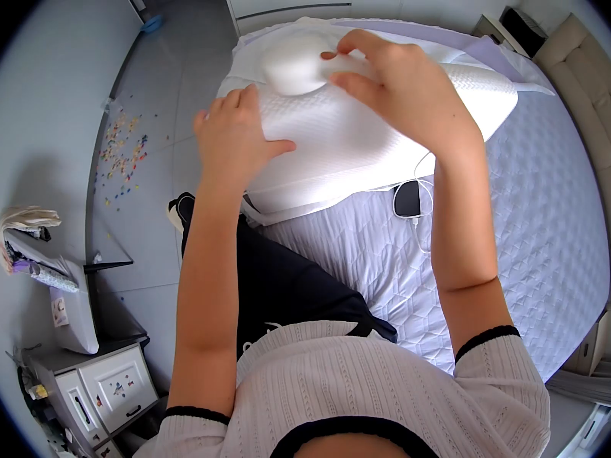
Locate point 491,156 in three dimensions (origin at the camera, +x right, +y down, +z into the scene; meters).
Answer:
(0.621, -0.248, 0.579)

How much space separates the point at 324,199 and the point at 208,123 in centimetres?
35.7

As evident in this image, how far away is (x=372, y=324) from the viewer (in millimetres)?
399

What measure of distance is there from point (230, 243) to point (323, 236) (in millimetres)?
318

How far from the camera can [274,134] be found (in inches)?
10.59

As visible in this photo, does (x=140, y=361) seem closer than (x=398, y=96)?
No

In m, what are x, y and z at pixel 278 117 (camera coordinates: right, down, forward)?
(-0.032, -0.130, 0.251)

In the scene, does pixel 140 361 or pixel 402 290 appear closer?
pixel 402 290

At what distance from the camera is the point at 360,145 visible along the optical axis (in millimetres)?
338

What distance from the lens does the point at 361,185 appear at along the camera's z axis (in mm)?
548

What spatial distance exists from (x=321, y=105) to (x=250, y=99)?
0.275ft

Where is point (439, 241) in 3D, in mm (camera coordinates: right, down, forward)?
(144, 13, 222)

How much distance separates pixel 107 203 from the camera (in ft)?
3.694

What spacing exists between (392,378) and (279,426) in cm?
12.5

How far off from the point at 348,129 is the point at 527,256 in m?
0.759

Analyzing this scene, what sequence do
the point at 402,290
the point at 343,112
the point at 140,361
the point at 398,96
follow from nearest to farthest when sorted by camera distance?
1. the point at 398,96
2. the point at 343,112
3. the point at 402,290
4. the point at 140,361

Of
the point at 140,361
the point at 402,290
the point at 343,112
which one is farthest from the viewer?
the point at 140,361

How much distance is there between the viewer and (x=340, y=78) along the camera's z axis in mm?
171

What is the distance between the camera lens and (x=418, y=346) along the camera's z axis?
1.618ft

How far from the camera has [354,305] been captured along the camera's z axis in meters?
0.423

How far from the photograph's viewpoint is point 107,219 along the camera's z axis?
1.108 m

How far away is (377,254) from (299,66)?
1.462 ft
